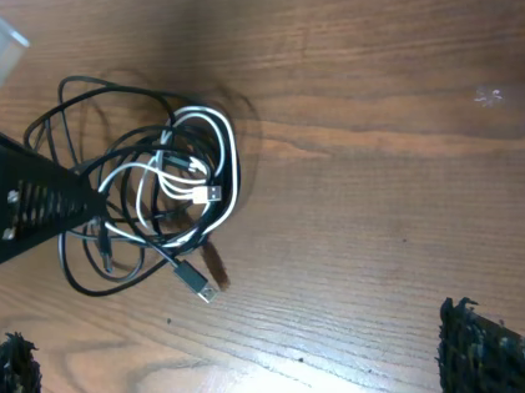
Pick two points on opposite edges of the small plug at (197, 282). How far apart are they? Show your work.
Real size ≈ 4.2 cm
Edge pixels: (179, 264), (213, 299)
Apparent size = sqrt((213 - 179)^2 + (299 - 264)^2) = 49 px
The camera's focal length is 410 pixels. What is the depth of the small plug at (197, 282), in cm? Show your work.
Depth = focal length * real size / apparent size = 410 * 4.2 / 49 = 35.1 cm
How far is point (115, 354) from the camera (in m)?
0.393
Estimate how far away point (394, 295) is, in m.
0.287
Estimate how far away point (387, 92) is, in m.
0.302
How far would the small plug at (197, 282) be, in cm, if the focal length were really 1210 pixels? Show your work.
Depth = focal length * real size / apparent size = 1210 * 4.2 / 49 = 103.7 cm
